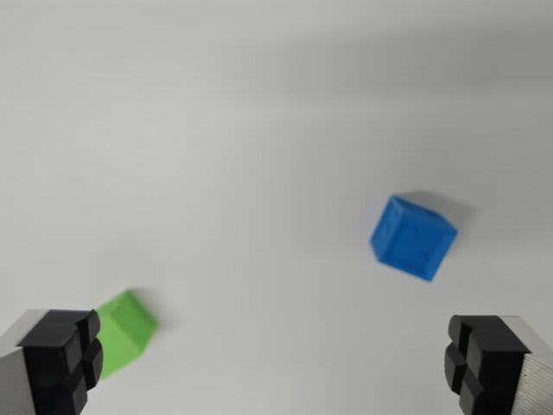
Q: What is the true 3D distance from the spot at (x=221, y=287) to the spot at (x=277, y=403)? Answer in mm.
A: 160 mm
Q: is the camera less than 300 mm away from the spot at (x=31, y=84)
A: No
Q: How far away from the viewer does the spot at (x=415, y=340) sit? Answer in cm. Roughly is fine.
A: 49 cm
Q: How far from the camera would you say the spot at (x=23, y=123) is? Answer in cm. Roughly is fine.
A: 44 cm
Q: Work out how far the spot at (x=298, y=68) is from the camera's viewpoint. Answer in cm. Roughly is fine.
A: 42 cm
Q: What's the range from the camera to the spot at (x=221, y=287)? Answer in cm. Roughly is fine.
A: 48 cm
